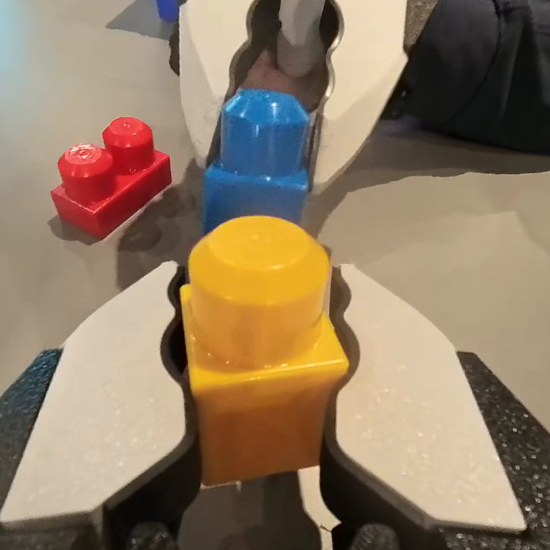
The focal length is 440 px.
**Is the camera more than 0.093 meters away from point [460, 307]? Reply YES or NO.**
YES

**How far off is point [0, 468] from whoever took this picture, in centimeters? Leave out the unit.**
6.5

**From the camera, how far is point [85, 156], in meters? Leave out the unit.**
0.220

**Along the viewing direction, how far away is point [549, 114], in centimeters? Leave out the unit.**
30.5

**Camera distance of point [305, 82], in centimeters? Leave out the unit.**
21.6

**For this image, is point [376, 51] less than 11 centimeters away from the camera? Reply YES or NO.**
NO

